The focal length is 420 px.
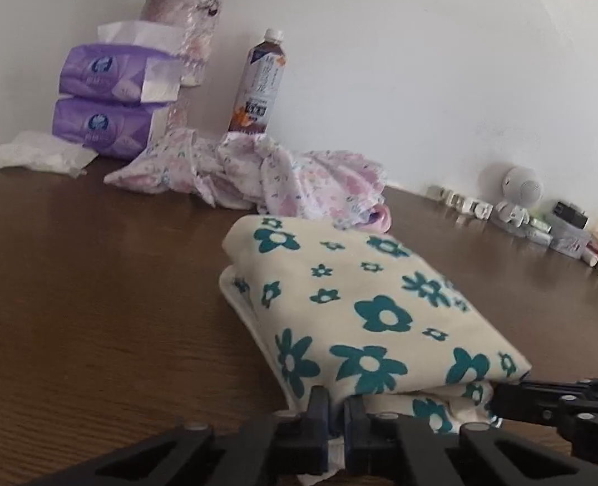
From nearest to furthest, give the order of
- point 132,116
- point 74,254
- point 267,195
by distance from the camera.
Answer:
point 74,254, point 267,195, point 132,116

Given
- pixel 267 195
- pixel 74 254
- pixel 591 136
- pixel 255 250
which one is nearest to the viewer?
pixel 255 250

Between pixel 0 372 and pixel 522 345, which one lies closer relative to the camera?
pixel 0 372

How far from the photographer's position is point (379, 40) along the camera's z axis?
0.659m

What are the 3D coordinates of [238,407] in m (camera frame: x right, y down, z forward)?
(-0.030, 0.077, 0.186)

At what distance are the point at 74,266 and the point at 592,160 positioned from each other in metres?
0.973

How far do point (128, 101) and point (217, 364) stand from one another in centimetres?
36.7

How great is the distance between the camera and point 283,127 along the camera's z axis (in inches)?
28.08

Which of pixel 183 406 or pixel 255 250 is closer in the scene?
pixel 183 406

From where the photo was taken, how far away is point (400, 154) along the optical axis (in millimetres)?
748

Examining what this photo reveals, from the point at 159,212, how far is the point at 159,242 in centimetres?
6.0

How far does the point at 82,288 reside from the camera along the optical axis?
23.7cm

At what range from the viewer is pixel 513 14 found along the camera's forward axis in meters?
0.634

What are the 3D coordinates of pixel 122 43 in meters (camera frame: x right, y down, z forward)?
(-0.233, -0.267, 0.465)

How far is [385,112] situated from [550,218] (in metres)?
0.426

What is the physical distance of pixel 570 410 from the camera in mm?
144

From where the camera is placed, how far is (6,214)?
0.296 m

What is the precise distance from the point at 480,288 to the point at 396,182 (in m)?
0.389

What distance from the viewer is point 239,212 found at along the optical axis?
1.375ft

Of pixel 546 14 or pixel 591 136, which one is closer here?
pixel 546 14

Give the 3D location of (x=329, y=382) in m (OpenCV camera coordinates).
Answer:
(0.011, 0.051, 0.147)

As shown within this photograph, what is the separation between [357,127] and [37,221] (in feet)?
1.848

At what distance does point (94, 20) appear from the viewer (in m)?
0.610
